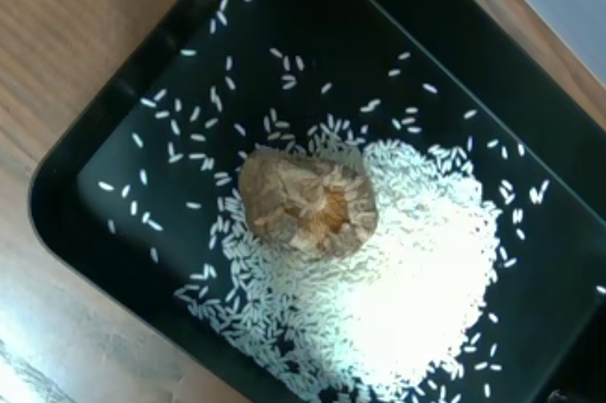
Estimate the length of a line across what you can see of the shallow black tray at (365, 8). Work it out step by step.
True size: about 19.4 cm
Edges: (250, 396), (527, 58)
Size in the image = sqrt((527 - 250)^2 + (396 - 58)^2) = 437 px
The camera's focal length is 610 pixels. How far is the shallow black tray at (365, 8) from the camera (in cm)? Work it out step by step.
Distance = focal length * true size / size in the image = 610 * 19.4 / 437 = 27.1 cm
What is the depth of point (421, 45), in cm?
28.7
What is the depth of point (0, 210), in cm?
25.3
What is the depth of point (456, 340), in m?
0.298
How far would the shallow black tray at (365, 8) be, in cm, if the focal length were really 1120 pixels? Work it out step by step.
Distance = focal length * true size / size in the image = 1120 * 19.4 / 437 = 49.7 cm
